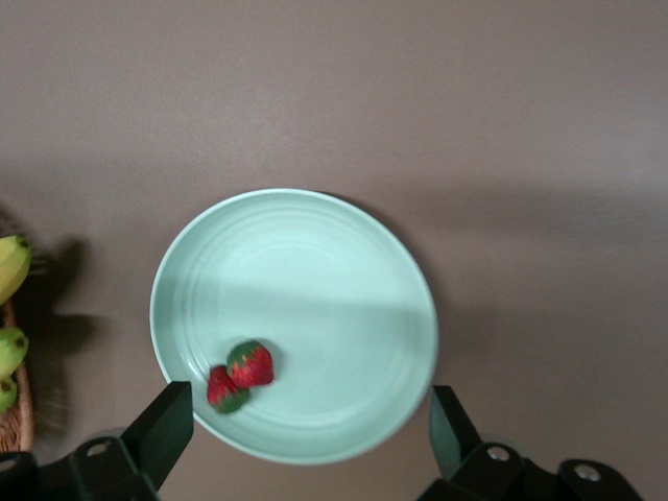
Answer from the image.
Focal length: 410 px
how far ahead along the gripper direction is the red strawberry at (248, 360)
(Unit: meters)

0.115 meters.

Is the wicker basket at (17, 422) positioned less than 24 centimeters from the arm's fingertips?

Nope.

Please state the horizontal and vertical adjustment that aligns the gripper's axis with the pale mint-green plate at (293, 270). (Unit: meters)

0.021 meters to the left and 0.040 meters up.

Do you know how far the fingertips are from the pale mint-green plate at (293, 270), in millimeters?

135 millimeters.

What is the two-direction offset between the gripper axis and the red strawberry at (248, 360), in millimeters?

51 millimeters to the left and 21 millimeters down.

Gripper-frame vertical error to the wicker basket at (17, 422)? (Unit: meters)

0.088 meters down.

